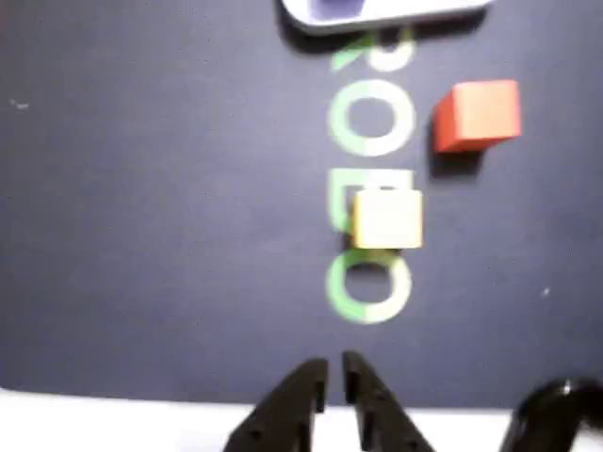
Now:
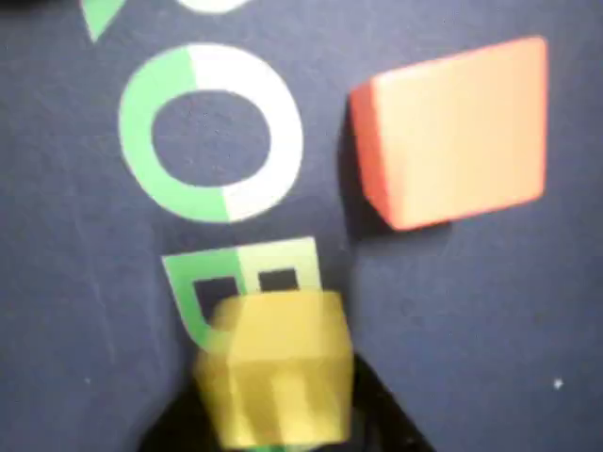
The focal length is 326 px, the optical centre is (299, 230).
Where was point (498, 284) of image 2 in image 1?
[475, 264]
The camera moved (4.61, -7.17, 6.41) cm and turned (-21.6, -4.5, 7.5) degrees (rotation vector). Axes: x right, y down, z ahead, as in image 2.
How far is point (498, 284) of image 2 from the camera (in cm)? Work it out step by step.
Same point in image 1: (475, 264)
Lens distortion: small
Without the rotation = (475, 264) rotated by (21.6, 4.5, -7.5) degrees = (514, 109)
Shift in y = 109 - 284 = -175 px
Pixels from centre = 109 - 230 = -121 px
Depth = (focal length * move down - pixels from centre * move ahead) / shift = (326 * (-7.17) - (-121) * 6.41) / (-175) = (-2337.42 - (-775.61)) / (-175) = -1561.81 / (-175) = 8.9 cm
